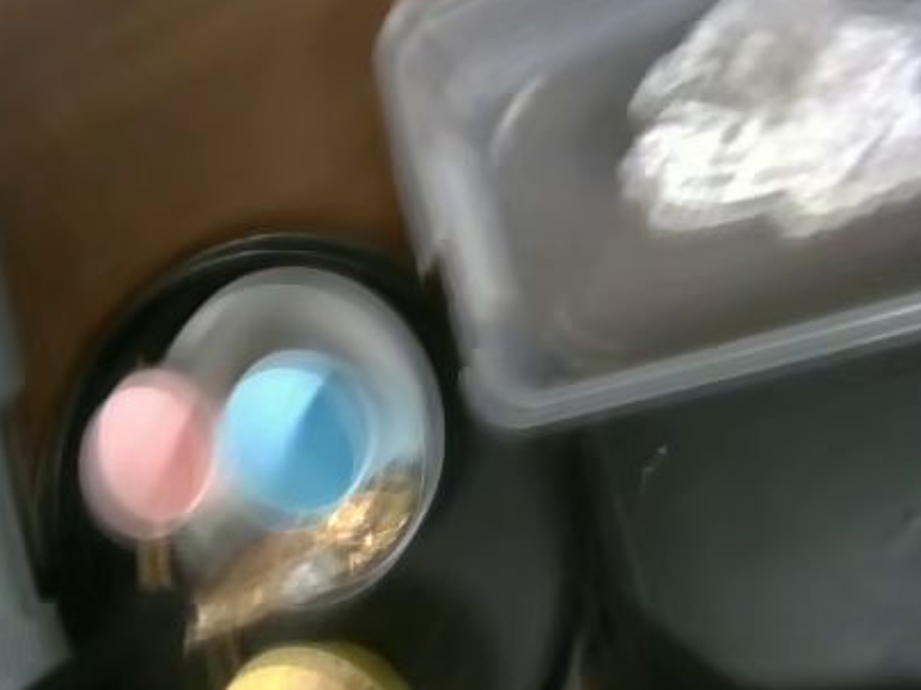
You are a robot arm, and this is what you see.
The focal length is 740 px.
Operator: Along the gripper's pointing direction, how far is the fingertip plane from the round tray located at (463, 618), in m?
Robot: Around 0.235 meters forward.
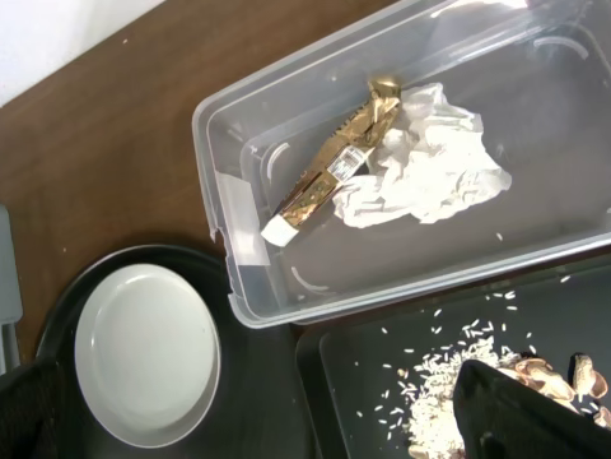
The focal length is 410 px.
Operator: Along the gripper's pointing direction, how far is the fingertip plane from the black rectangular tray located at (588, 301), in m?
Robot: Around 0.180 meters forward.
